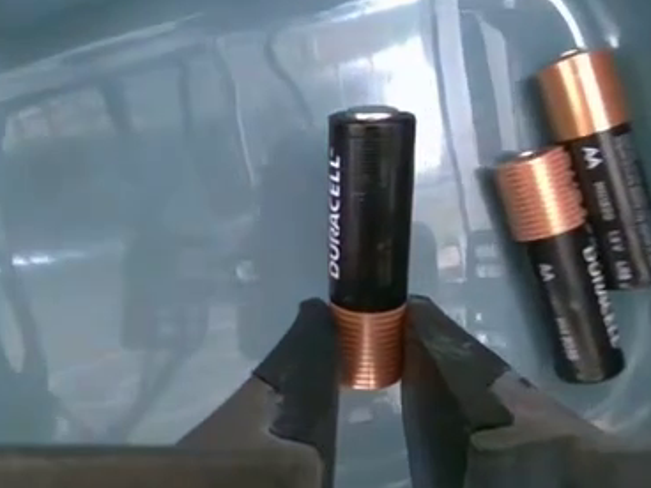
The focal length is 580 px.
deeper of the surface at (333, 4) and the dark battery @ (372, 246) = surface at (333, 4)
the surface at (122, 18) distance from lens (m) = 0.12
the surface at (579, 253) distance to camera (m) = 0.12
